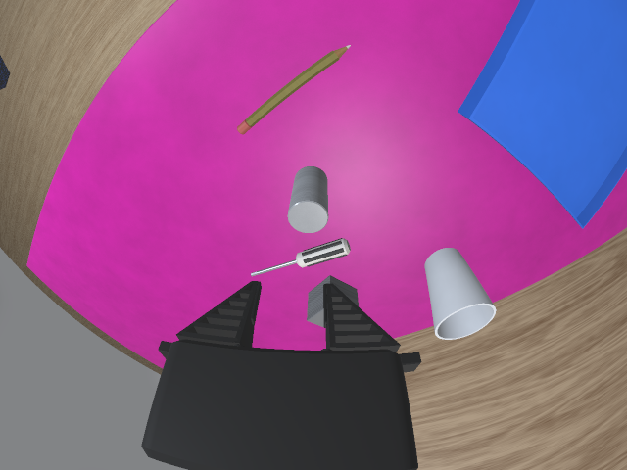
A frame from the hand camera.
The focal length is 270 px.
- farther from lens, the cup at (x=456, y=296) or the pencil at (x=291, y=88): cup
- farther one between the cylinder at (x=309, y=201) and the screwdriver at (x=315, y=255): screwdriver
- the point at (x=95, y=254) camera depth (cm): 34.3
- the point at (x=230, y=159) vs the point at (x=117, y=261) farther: point at (x=117, y=261)
